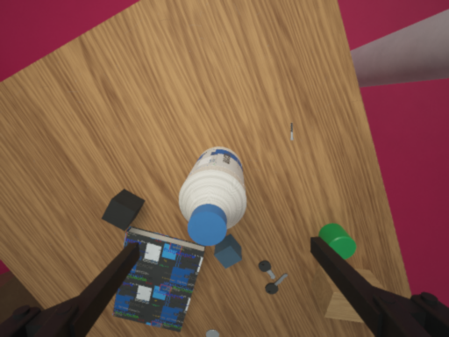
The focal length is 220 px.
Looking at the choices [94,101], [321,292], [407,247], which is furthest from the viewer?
[407,247]

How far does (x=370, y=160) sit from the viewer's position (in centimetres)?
29.5

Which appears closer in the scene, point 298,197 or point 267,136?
point 267,136

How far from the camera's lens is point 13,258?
1.214ft

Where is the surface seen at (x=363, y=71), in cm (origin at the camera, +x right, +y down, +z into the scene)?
(28.3, -19.7, 44.0)

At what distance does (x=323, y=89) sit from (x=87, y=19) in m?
0.948

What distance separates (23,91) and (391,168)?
118.2cm

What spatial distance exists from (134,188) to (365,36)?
947mm

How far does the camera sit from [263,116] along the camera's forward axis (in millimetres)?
283

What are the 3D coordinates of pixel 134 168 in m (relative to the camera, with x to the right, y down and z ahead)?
(-0.130, 0.001, 0.312)

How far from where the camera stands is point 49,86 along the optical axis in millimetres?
283

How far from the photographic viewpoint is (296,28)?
25.2cm

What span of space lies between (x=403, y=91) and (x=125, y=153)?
1.027 meters

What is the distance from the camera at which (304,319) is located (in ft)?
1.267

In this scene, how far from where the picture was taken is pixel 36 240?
35.7 cm

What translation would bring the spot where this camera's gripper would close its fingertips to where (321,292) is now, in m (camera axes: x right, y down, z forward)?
(0.146, 0.139, 0.194)

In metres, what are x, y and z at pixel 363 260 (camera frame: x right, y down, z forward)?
(0.221, 0.146, 0.344)

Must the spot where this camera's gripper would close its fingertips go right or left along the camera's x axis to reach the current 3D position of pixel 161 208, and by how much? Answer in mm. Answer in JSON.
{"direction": "left", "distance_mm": 98}

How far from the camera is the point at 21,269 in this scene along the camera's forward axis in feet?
1.235

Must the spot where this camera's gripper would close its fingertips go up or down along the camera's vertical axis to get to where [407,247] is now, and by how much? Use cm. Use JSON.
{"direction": "down", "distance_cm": 33.6}

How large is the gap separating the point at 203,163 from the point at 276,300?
0.983 ft

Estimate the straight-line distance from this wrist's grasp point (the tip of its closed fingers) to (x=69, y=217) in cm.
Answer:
32.3

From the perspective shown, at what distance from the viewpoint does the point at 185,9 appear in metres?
0.251

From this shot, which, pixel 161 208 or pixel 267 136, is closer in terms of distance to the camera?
pixel 267 136

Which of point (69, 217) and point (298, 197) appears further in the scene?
point (69, 217)

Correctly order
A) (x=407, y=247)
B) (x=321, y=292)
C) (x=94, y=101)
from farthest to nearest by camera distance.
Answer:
(x=407, y=247)
(x=321, y=292)
(x=94, y=101)

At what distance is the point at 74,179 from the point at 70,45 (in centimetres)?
18.0
